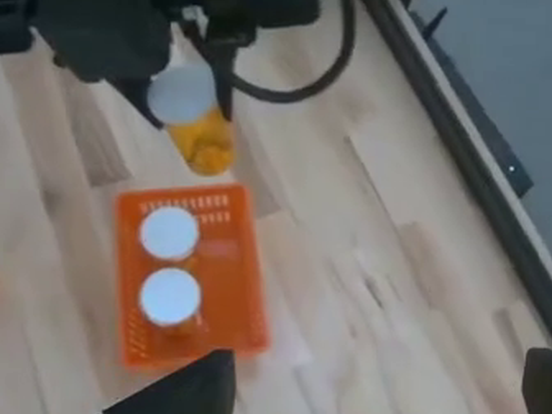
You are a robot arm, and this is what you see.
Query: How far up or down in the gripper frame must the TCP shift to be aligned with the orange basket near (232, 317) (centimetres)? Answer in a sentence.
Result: It's 14.8 centimetres down.
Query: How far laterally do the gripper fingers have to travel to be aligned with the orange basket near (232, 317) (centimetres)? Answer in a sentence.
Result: I'd say 9.9 centimetres left.
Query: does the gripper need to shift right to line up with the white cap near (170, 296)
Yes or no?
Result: no
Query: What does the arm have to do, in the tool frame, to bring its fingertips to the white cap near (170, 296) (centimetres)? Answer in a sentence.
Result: Go 13.5 centimetres left, 10.3 centimetres down and 28.5 centimetres forward.
